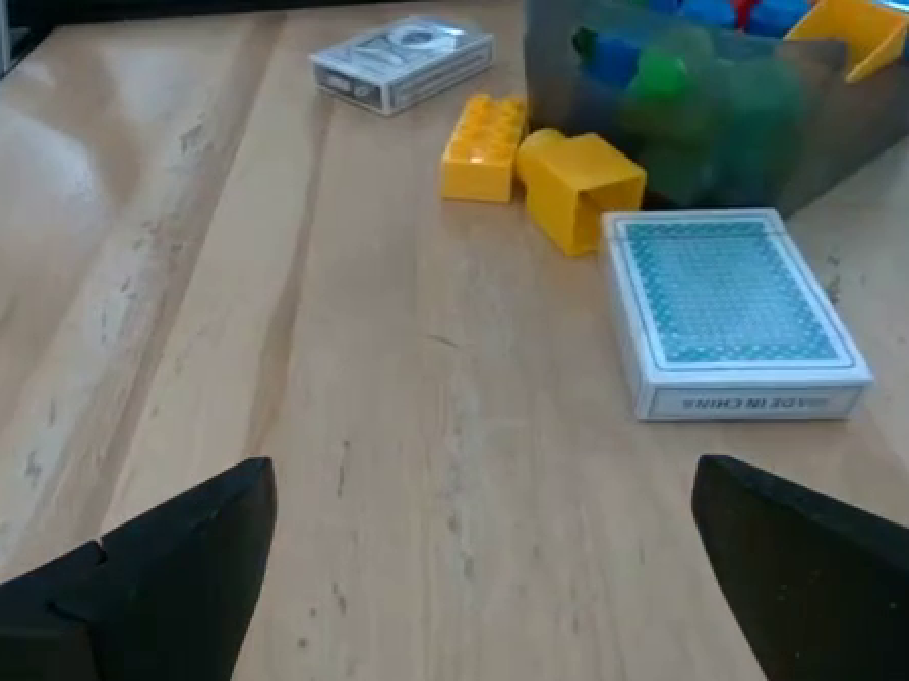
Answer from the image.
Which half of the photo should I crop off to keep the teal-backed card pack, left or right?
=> Left.
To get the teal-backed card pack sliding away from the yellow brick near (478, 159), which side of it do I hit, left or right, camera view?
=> Left.
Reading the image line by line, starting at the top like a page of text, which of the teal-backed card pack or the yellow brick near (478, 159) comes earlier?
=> The yellow brick.
